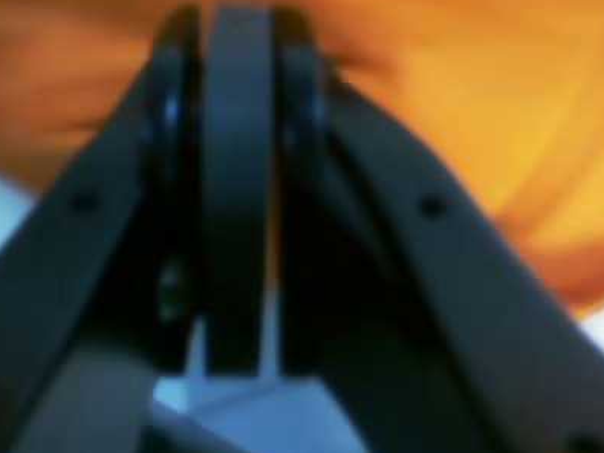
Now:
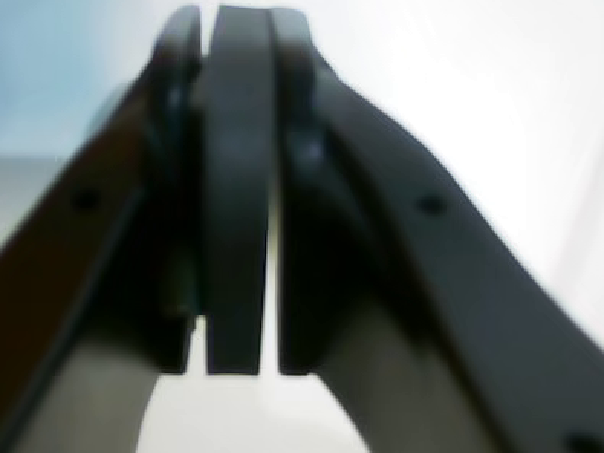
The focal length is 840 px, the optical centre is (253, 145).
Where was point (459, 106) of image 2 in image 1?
out of view
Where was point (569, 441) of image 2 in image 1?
on the gripper
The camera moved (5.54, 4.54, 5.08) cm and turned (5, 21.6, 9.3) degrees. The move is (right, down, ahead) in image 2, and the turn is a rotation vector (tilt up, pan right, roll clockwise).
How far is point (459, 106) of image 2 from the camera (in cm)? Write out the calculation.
Same point in image 1: out of view, so can't triangulate
Estimated depth ≈ 17.7 cm
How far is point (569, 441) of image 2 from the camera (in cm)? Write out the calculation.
Same point in image 1: it moves with the camera, so can't triangulate
Estimated depth ≈ 5.7 cm
